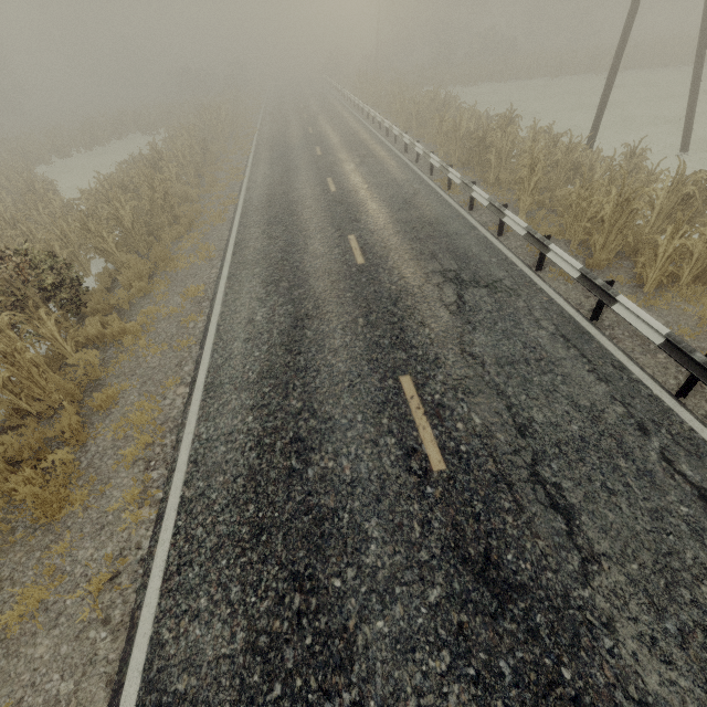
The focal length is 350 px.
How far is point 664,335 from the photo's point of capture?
5121mm

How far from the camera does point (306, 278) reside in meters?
8.73

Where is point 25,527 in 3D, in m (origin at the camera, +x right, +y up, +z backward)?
(-4.62, -2.45, -4.98)

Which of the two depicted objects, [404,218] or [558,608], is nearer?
[558,608]

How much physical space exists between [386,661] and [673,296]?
329 inches

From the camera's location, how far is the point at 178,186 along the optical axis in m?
15.4

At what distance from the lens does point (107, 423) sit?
6.27 meters

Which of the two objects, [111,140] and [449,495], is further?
[111,140]

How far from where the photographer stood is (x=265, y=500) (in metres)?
4.65

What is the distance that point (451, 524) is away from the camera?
4137mm

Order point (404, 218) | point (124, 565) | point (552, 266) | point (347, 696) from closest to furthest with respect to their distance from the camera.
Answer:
point (347, 696)
point (124, 565)
point (552, 266)
point (404, 218)

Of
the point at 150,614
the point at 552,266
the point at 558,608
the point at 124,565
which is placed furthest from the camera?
the point at 552,266

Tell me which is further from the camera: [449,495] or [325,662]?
[449,495]

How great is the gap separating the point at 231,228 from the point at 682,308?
40.5 feet

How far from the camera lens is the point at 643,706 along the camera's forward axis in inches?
115

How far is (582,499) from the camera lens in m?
4.20

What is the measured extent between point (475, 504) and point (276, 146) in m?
21.9

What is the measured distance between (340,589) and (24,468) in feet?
17.1

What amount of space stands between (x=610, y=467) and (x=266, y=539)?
4.38m

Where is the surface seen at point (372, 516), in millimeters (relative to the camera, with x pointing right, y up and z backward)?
(236, -1986, -4309)

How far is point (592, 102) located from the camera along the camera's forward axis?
24.9 metres
